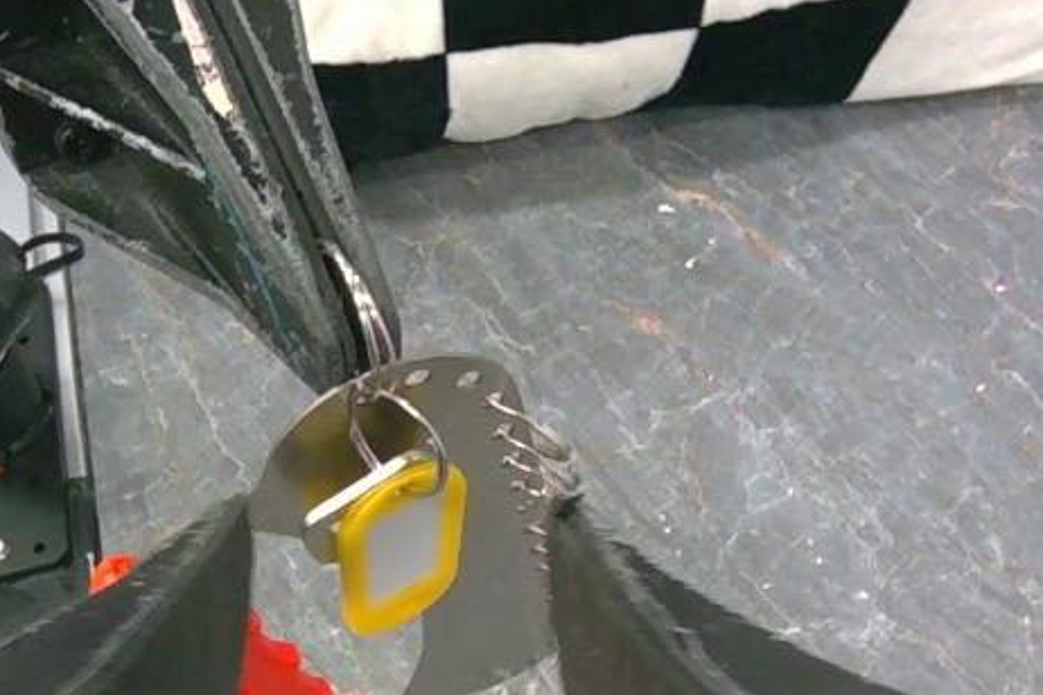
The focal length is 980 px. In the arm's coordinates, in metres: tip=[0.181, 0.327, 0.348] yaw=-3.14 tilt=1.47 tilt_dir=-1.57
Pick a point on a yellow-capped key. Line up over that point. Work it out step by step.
Yellow-capped key: at (402, 524)
Going straight down, the gripper lands at: (398, 519)
Gap right in the image ≈ 0.000 m
Gap up in the image ≈ -0.002 m
Image right, in the arm's axes = (cos(yaw), sin(yaw)) = (cos(-3.14), sin(-3.14)) = (-1.000, -0.002)
Image up, in the arm's axes = (-sin(yaw), cos(yaw)) = (0.002, -1.000)
Move = gap right × image right + gap up × image up = 0.000 × (-1.000, -0.002) + (-0.002) × (0.002, -1.000) = (0.000, 0.002) m
New position = tip + move = (0.181, 0.327) + (0.000, 0.002) = (0.181, 0.329) m
Length of the move = √(0.000² + 0.002²) = 0.002 m
Lined up before the move (within 0.02 m)? 0.002 < 0.02, so yes
